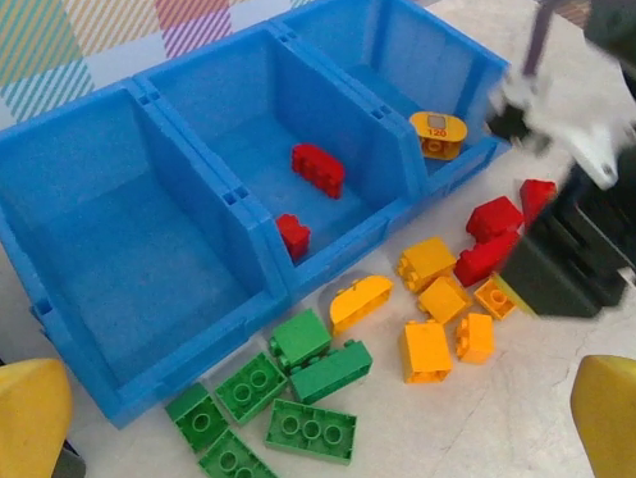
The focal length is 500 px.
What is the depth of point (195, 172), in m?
0.395
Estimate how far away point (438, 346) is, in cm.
39.9
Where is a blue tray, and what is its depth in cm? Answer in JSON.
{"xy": [133, 203], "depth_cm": 50.2}
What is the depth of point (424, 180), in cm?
45.2
